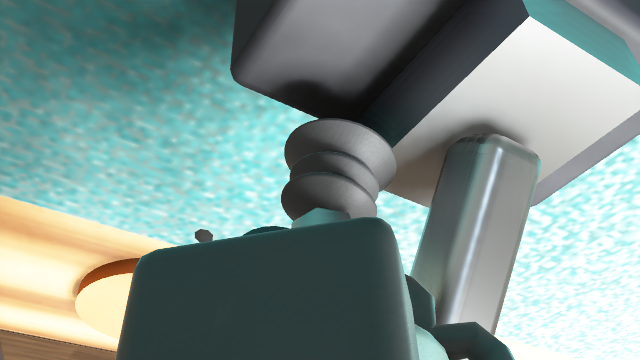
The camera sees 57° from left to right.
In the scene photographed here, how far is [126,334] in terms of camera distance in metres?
0.064

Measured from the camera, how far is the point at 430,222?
0.122 meters

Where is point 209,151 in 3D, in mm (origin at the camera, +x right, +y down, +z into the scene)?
(-39, -10, 211)

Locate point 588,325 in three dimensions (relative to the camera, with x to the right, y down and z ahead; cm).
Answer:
(15.0, 8.2, 33.3)

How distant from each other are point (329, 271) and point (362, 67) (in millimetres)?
76

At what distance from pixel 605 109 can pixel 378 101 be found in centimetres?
4.7

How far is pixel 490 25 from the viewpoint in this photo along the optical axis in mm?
109

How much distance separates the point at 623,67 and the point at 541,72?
0.018 metres

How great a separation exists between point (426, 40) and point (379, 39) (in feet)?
0.033

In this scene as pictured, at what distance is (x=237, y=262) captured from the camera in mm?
67

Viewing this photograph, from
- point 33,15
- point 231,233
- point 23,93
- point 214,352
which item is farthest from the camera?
point 231,233

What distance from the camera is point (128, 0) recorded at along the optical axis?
163mm

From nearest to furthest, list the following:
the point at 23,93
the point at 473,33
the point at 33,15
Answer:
the point at 473,33 → the point at 33,15 → the point at 23,93

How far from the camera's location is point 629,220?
0.834 ft

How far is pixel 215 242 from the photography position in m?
0.070

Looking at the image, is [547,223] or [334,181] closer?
[334,181]

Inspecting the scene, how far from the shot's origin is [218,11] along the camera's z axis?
0.167 metres

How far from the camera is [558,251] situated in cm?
27.1

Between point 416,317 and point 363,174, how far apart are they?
0.107ft

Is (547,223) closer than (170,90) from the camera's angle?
No

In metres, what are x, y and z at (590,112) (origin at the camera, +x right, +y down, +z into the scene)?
(0.054, -0.013, 0.118)

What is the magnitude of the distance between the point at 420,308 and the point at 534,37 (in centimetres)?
5.1

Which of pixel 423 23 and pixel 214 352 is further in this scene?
pixel 423 23
